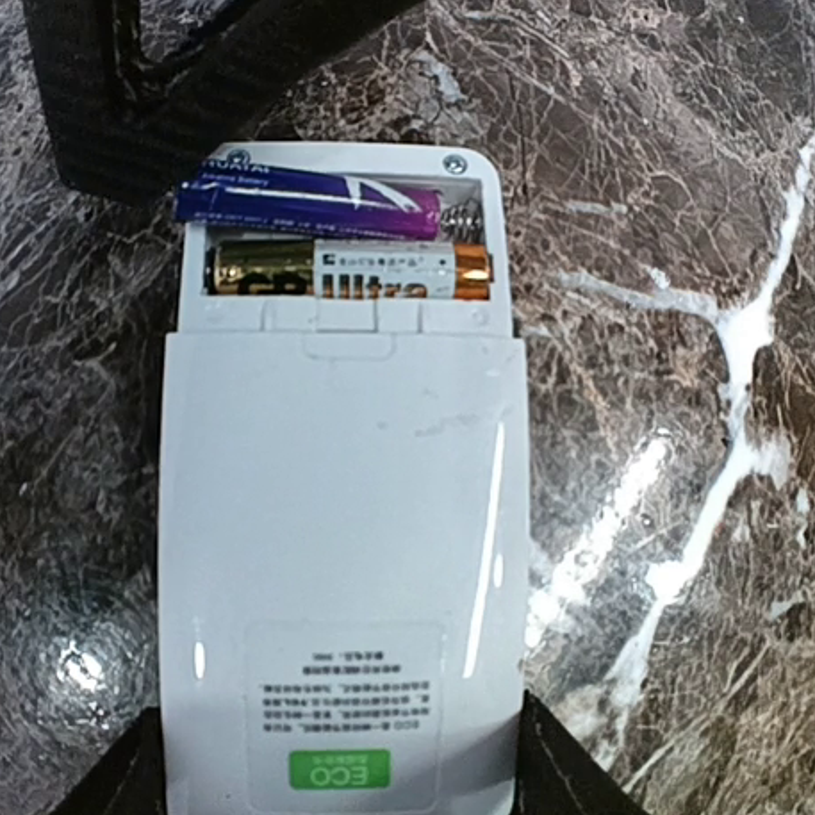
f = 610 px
Prompt: I'm aiming for the purple battery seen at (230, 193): left or right from here?
(a) right
(b) left
Response: b

Prompt: Along the tool's up/down axis, how far is the purple battery from the gripper's pointing line?
(a) up 8 cm
(b) down 8 cm
Response: a

Prompt: the depth at the small green sticker?
(a) 13 cm
(b) 8 cm
Response: b

Prompt: How far should the end effector advance along its axis to be level with the purple battery?
(a) 5 cm
(b) 7 cm
(c) 2 cm
(d) 3 cm
Response: d

